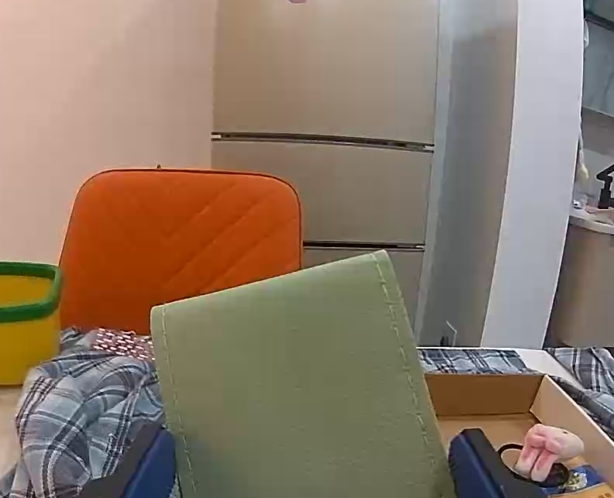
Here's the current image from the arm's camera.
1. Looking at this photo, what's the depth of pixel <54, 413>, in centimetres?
Seen from the camera, pixel <54, 413> lies at a depth of 25.0 centimetres.
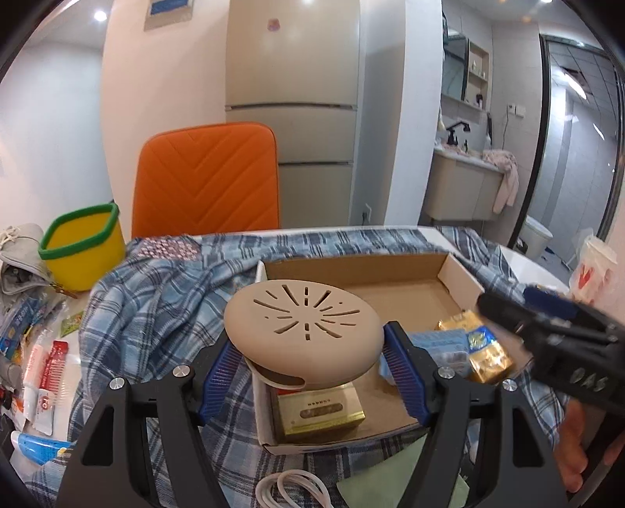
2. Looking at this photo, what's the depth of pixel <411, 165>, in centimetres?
Seen from the camera, pixel <411, 165> lies at a depth of 108.4 centimetres.
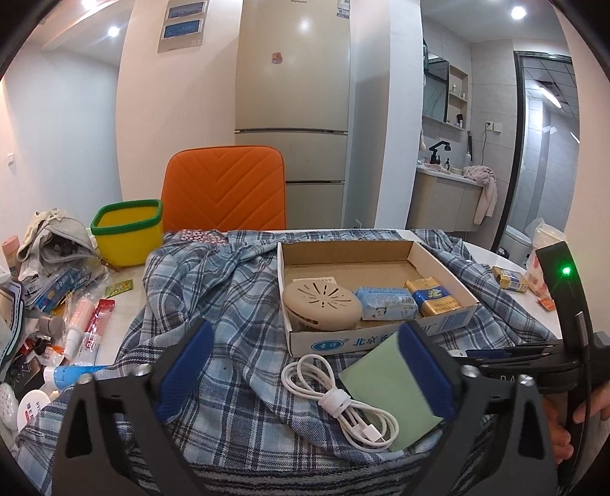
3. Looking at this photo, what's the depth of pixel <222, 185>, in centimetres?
Seen from the camera, pixel <222, 185> lies at a depth of 55.2 centimetres.
